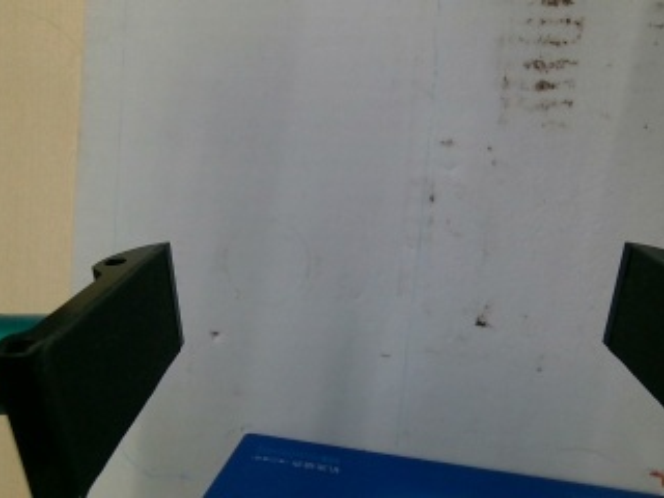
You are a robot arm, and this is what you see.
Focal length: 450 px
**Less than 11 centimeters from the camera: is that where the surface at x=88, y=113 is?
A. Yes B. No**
B

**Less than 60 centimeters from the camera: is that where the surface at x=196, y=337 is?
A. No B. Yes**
B

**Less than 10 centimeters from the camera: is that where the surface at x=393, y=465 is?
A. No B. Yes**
A

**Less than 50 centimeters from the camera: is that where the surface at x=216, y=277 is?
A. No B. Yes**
B

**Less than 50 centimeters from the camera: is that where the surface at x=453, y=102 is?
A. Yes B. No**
A

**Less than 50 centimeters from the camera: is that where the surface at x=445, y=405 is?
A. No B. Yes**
B

